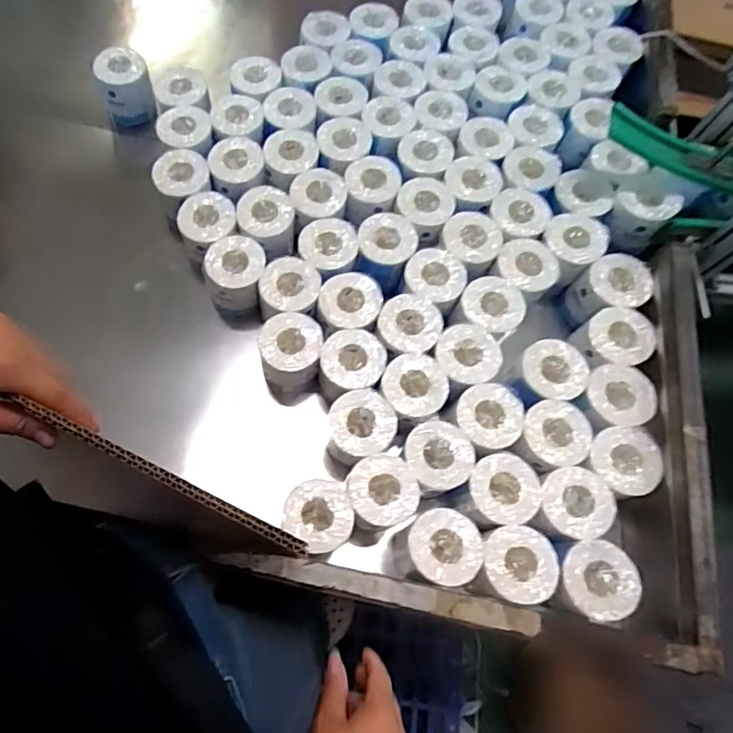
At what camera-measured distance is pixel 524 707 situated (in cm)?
140.4

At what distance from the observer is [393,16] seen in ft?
3.564

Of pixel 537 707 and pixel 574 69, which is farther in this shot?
pixel 537 707

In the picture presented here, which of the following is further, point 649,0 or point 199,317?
point 649,0

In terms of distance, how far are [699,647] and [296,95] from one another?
1030 millimetres

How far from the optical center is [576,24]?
1177 mm

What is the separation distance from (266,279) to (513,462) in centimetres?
46.3

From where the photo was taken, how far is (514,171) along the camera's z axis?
999 mm

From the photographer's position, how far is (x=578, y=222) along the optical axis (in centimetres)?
97.0

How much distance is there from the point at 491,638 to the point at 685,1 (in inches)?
60.49

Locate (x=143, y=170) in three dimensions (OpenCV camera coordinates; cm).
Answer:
(-44.9, -39.1, 101.0)

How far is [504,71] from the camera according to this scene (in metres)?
1.094

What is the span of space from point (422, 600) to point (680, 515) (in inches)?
15.17

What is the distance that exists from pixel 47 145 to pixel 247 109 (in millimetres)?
499

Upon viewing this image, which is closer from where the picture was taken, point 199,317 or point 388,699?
point 388,699

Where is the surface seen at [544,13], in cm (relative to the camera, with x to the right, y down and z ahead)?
(36.4, -74.6, 118.5)

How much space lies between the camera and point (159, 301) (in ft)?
3.103

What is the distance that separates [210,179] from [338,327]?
356 millimetres

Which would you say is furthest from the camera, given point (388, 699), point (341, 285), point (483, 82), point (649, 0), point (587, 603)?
point (649, 0)

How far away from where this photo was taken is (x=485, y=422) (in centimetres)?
82.0

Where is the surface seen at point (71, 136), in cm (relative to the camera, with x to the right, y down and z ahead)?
(-63.8, -49.7, 106.8)

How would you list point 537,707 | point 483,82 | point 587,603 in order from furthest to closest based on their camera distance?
point 537,707, point 483,82, point 587,603

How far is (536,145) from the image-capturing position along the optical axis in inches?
40.48
